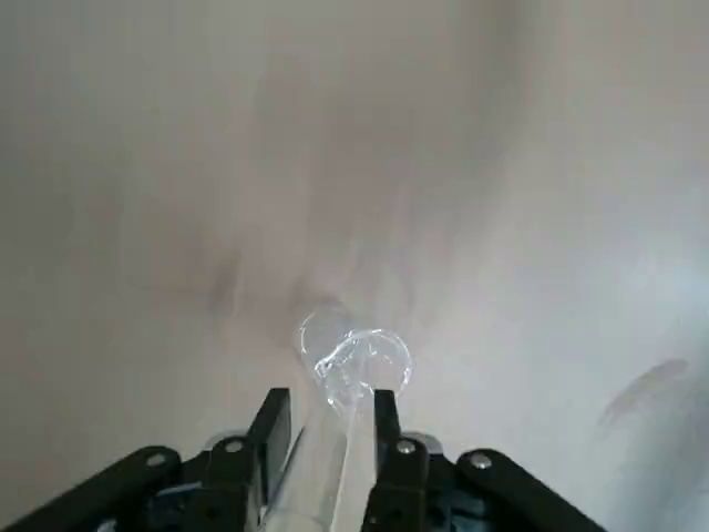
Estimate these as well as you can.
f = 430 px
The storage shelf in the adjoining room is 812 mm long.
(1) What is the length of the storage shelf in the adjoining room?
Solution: The storage shelf in the adjoining room is 812 mm long.
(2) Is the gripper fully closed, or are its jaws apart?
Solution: The gripper is partly open, with a gap between its jaws.
(3) If I'm looking through this camera, how far away is the spot at pixel (471,407)? Roughly is fine. Answer in a sentence.
Solution: The distance between the camera and the spot at pixel (471,407) comes out to 33 centimetres.
(4) Is the spot at pixel (140,171) farther from the camera than the spot at pixel (535,28), or is it the other way around? Answer in a sentence.
Solution: Comparing the spot at pixel (535,28) and the spot at pixel (140,171), the more distant object is the spot at pixel (535,28).
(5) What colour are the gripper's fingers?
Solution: They are black.
(6) Roughly how much farther back than the test tube located at (352,367) is the spot at pixel (681,327)? Roughly is fine. Answer in a sentence.
Solution: The camera's distance to the spot at pixel (681,327) is greater than its distance to the test tube located at (352,367) by 14 centimetres.
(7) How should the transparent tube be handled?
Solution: It should be handled gently and with light force, as it may be fragile.
